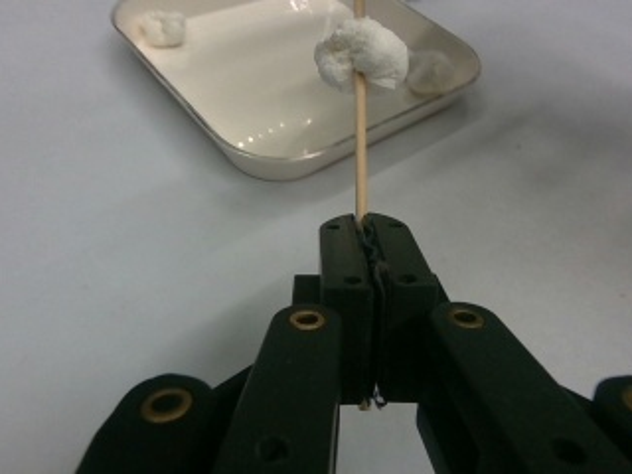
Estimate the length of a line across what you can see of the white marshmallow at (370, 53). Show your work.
Actual span: about 3.4 cm
Edges: (314, 57), (405, 52)
Span in the image = sqrt((405 - 314)^2 + (57 - 52)^2) = 91 px
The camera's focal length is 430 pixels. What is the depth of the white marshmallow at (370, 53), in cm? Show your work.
Depth = focal length * actual span / span in the image = 430 * 3.4 / 91 = 16.1 cm
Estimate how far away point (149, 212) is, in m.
0.168
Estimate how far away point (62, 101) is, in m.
0.202
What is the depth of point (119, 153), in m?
0.185
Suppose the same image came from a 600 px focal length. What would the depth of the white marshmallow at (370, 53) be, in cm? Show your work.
Depth = focal length * actual span / span in the image = 600 * 3.4 / 91 = 22.4 cm
